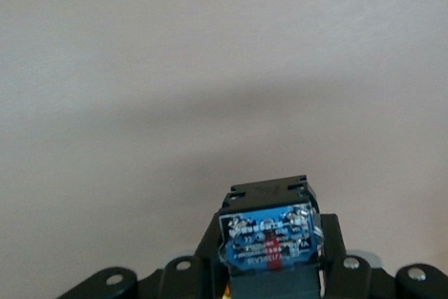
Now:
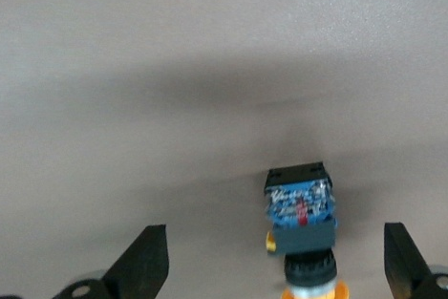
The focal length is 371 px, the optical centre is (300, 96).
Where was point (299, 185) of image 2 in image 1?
moved
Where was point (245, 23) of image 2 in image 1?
[339, 18]
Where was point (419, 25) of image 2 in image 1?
[445, 17]
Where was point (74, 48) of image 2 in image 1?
[234, 35]
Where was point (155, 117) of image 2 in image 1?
[282, 77]
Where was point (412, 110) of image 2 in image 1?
[441, 70]
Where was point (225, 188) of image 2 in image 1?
[325, 122]
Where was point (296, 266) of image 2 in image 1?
moved
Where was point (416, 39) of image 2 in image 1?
[442, 26]
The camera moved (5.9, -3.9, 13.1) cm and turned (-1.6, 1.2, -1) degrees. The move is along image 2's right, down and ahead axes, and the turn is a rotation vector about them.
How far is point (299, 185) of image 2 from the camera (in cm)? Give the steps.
Same point in image 1: it moved, so can't triangulate
Depth by eye ≈ 19.0 cm
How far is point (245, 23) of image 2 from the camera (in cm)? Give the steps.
Same point in image 1: (339, 18)
Lens distortion: small
Corrected for the turn = (339, 18) rotated by (1.6, -1.2, 1) degrees = (333, 8)
Disparity in x = 333 − 245 = 88 px
Pixels from centre = 333 − 300 = 33 px
Depth = (focal length × move right − pixels from centre × move ahead) ÷ disparity = (371 × 5.9 − 33 × 13.1) ÷ 88 = (2188.9 − 432.3) ÷ 88 = 1756.6 ÷ 88 = 20.0 cm
